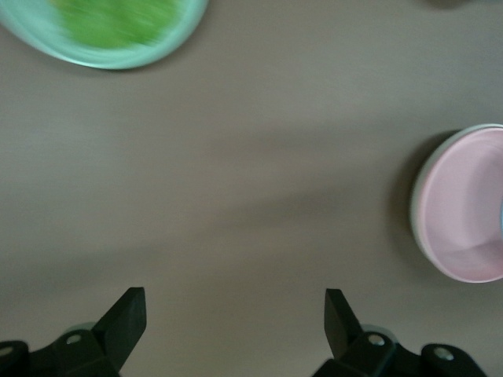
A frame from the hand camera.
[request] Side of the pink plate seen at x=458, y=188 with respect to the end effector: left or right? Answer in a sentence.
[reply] With the gripper as reference, the pink plate seen at x=458, y=188 sits to the right.
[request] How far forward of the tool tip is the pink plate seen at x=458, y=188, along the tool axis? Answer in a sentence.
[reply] The along-axis distance from the fingertips to the pink plate seen at x=458, y=188 works out to 24.0 centimetres.
